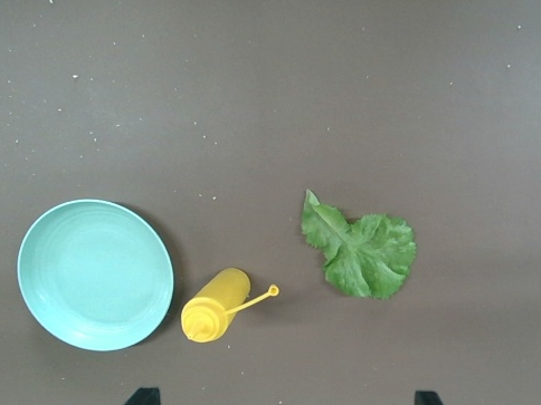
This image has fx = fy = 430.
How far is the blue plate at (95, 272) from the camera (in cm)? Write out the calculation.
Physical size ≈ 19.5 cm
Edges: (18, 275), (172, 275)
Size in pixels = 172 - 18 = 154 px
Distance from the camera = focal length · physical size / size in pixels = 430 · 19.5 / 154 = 54.4 cm
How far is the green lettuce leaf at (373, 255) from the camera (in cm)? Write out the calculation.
Physical size ≈ 14.4 cm
Edges: (305, 235), (410, 267)
Size in pixels = √((410 - 305)² + (267 - 235)²) = 110 px
Distance from the camera = focal length · physical size / size in pixels = 430 · 14.4 / 110 = 56.3 cm
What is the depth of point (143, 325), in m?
0.563
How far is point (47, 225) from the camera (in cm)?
54.1
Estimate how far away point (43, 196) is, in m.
0.553
